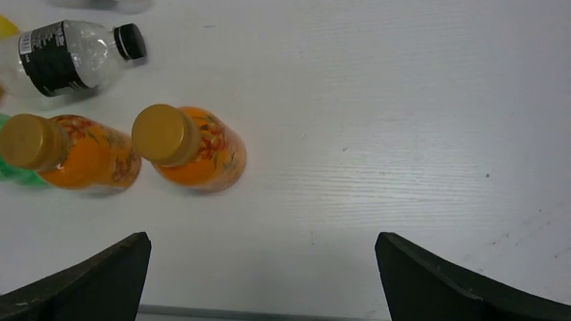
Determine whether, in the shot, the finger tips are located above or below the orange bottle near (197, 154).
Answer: below
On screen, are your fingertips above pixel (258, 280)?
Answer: yep
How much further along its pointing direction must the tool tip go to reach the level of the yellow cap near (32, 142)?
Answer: ~11.4cm
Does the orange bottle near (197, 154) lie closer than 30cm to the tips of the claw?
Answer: yep
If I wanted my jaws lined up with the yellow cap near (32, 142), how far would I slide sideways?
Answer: left 15.9cm
